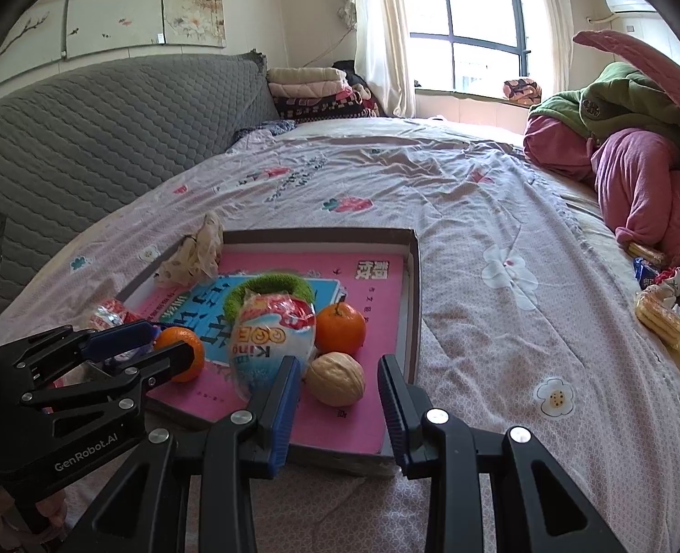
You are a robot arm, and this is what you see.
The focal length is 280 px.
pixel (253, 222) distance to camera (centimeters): 41.9
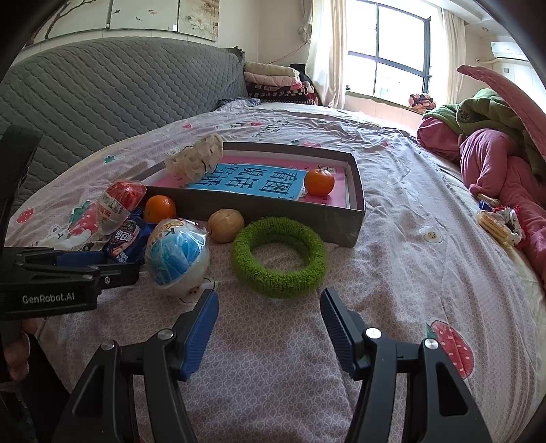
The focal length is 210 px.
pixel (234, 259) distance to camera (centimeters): 15.2
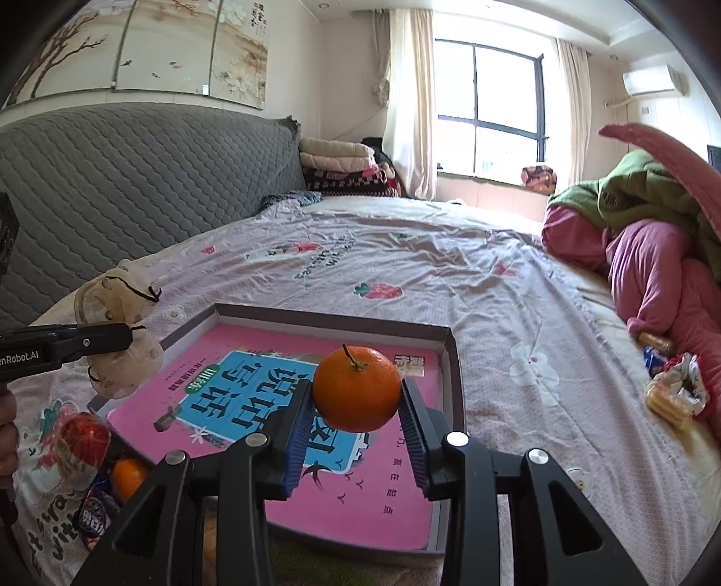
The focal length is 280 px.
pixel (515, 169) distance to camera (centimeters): 228.7
